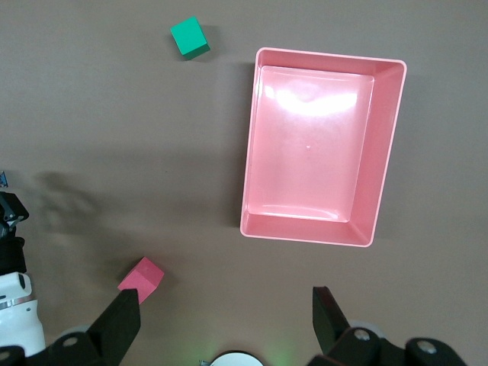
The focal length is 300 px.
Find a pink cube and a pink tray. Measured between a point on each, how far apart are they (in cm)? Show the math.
Pink cube: at (145, 277), depth ≈ 60.7 cm
Pink tray: at (324, 112), depth ≈ 57.6 cm
Difference across the image ≈ 49.2 cm
Depth difference = 60.7 - 57.6 = 3.1 cm
Total distance = √(difference across the image² + depth difference²) = √(49.2² + 3.1²) = 49.3 cm
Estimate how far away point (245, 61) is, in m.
0.559
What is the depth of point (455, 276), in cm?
64.9
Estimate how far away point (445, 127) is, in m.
0.576
